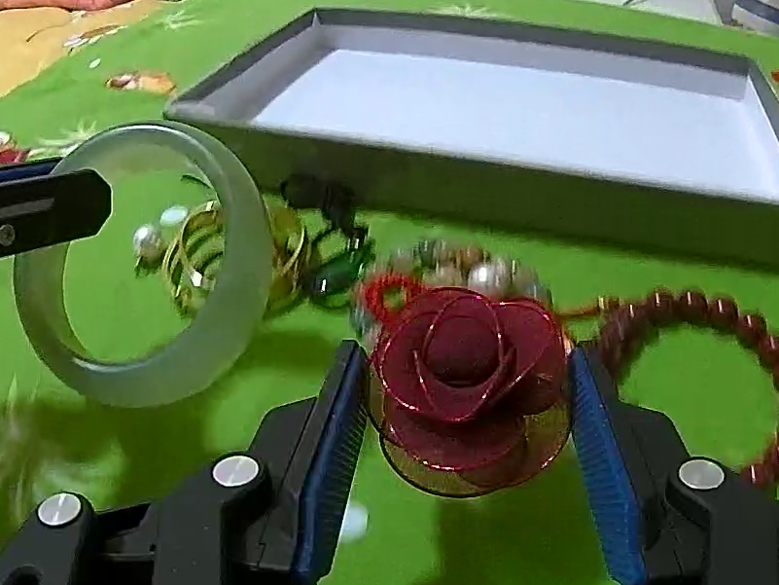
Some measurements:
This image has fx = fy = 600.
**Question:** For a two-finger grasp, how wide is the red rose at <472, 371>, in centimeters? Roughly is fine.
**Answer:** Approximately 3 cm.

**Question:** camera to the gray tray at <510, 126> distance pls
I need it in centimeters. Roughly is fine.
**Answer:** 31 cm, roughly.

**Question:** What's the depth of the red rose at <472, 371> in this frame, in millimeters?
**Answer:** It's roughly 107 mm from the lens.

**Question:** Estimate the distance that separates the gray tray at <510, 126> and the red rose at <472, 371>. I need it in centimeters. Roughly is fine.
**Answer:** Estimated: 22 cm.

